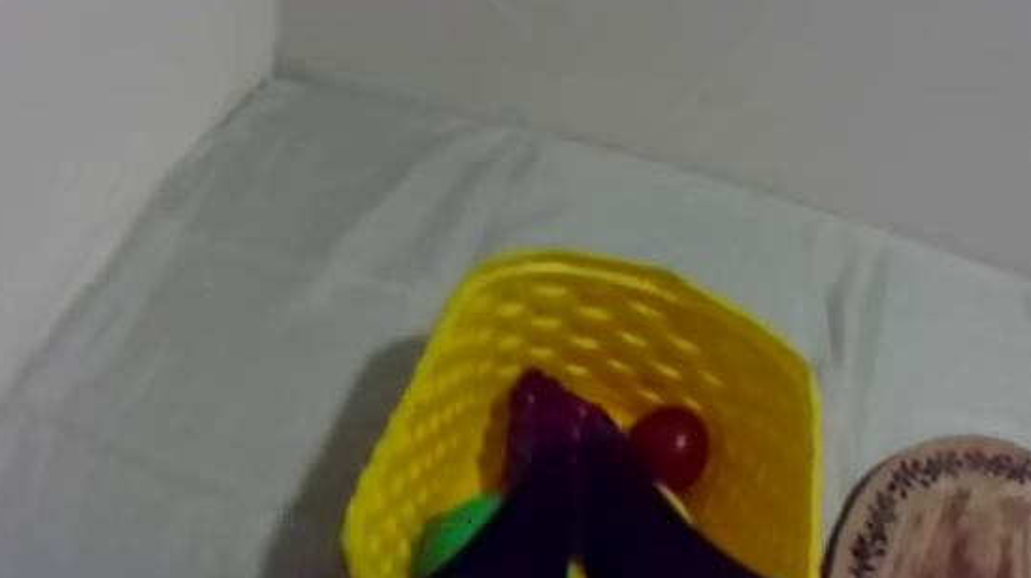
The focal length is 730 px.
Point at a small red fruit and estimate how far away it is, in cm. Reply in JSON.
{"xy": [673, 443], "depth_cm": 39.2}
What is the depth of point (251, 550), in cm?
34.0
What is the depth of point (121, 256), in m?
0.47
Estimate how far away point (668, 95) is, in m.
0.60
